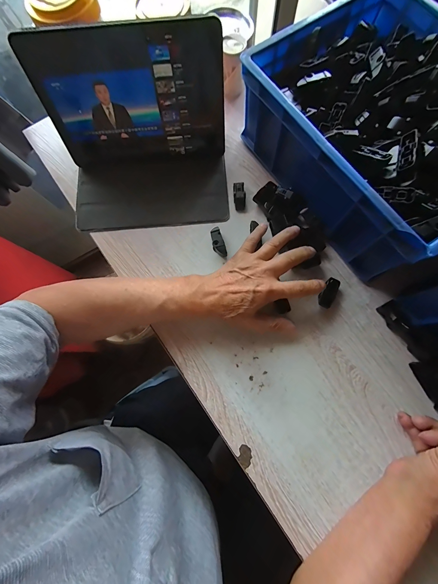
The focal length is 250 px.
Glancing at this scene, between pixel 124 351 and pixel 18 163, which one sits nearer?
pixel 18 163

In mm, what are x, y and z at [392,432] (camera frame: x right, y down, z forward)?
(230, 187, 333)

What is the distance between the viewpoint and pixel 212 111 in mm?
376

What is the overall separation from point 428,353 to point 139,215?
0.47 metres

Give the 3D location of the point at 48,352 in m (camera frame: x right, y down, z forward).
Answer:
(-0.196, 0.070, 0.288)

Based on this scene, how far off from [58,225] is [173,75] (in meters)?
1.04

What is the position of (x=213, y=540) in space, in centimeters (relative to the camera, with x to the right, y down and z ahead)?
(-0.7, 31.5, 31.8)

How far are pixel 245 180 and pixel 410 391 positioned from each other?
0.40 meters

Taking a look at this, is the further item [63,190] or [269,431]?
[63,190]

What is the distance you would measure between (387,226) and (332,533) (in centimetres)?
35.8

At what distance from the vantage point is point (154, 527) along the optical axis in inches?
10.20

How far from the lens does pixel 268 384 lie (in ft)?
1.15

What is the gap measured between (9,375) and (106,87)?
37.5cm

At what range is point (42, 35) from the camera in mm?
294

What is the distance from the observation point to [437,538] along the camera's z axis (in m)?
0.30

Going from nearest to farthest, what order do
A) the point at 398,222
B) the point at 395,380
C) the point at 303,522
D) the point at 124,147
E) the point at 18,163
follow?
the point at 398,222, the point at 303,522, the point at 395,380, the point at 124,147, the point at 18,163

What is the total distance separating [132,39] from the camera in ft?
1.00

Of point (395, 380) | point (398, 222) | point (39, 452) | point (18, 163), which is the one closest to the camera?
point (39, 452)

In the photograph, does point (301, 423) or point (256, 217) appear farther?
point (256, 217)

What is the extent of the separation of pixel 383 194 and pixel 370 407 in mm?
272

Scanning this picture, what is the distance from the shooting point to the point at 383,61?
1.077 feet

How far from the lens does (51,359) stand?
0.30 metres

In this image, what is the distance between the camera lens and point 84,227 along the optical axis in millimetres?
408
